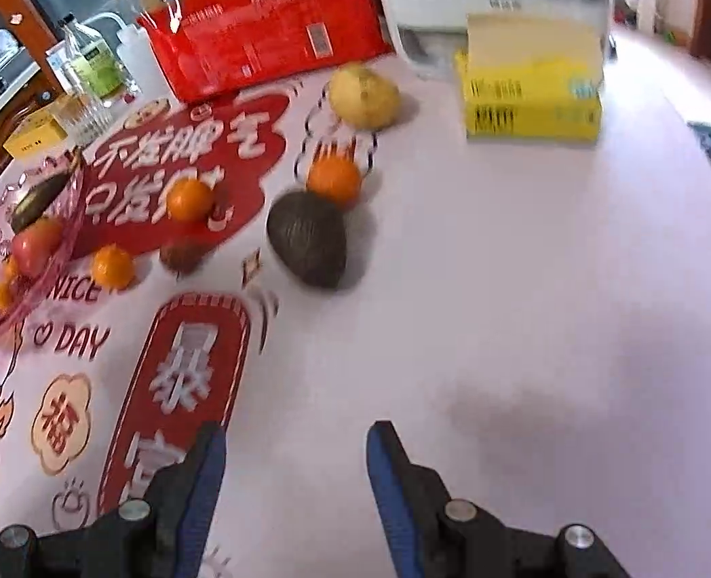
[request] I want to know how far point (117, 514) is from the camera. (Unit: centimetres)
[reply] 6.5
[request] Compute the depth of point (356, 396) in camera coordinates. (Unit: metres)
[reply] 0.253
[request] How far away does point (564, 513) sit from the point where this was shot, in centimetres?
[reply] 19.1
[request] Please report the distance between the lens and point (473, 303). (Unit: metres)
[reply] 0.274
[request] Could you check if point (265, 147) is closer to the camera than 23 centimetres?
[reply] No.
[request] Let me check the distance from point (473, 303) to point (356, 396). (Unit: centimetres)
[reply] 10.0
